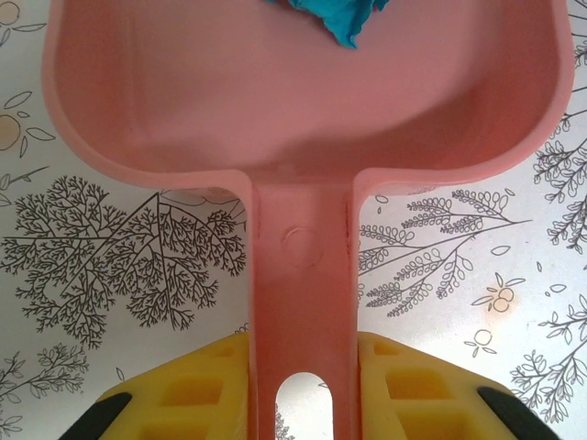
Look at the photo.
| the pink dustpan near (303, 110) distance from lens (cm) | 11.9 |
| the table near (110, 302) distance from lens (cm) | 12.5 |
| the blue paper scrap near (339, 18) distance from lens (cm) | 11.7 |
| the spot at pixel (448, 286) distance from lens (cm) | 12.3 |
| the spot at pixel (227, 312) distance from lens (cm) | 12.4 |
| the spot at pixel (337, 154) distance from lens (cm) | 11.8 |
